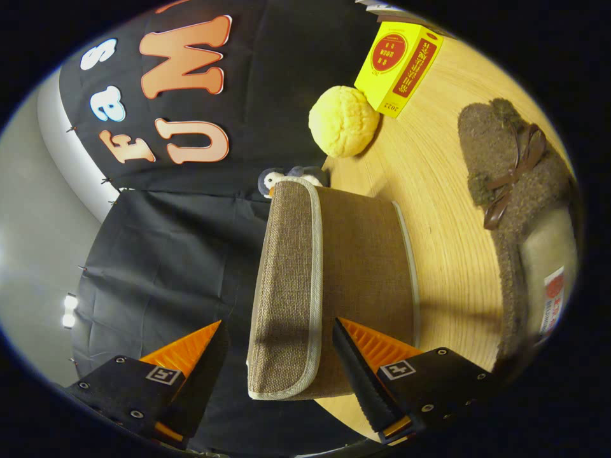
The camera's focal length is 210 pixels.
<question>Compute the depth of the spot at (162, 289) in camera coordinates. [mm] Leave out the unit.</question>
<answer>799</answer>
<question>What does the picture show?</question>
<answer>A fisheye view of a gripper in front of a brown fabric-covered box on a wooden surface, with a yellow ball, a yellow box, a fuzzy brown slipper and a black cloth backdrop with letters.</answer>
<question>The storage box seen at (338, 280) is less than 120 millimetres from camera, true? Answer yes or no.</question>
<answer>No.</answer>
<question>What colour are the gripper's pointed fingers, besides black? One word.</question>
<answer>Orange</answer>
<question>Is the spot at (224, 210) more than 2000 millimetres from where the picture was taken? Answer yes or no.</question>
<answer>No.</answer>
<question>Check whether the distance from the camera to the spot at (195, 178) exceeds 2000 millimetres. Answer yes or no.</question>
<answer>No.</answer>
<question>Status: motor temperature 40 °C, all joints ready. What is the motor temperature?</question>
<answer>The motor temperature is 40 °C.</answer>
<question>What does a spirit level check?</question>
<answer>Whether a surface is level</answer>
